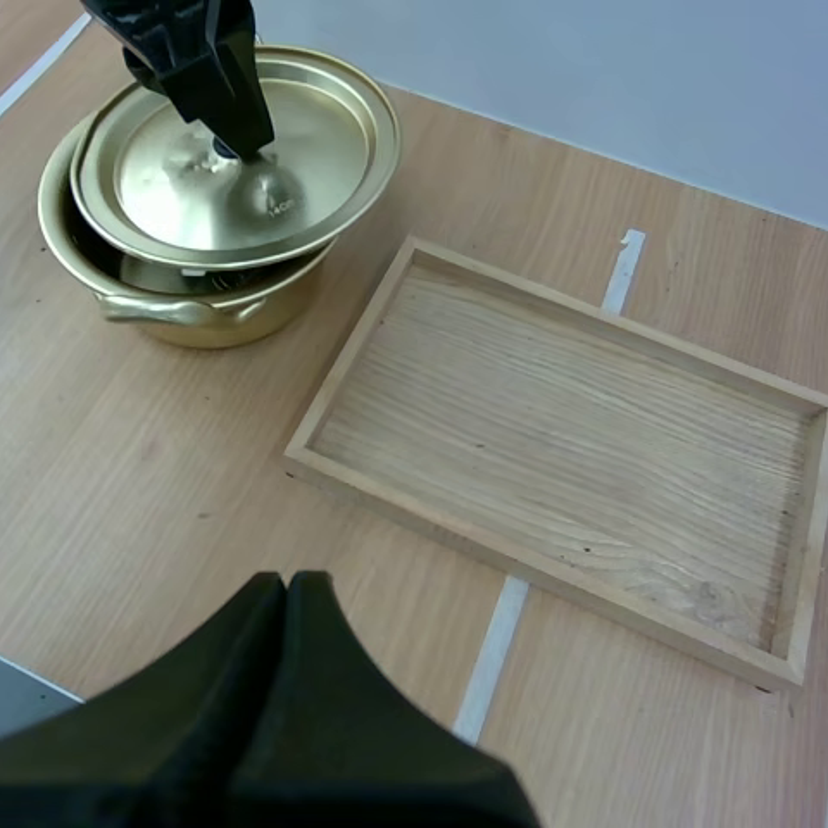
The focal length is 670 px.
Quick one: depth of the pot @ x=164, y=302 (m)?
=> Maybe 0.308 m.
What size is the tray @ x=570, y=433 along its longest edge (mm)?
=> I'd guess 260 mm.
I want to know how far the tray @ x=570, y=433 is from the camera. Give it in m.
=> I'd say 0.364 m.
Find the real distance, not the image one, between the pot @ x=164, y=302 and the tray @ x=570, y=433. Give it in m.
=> I'd say 0.220 m.
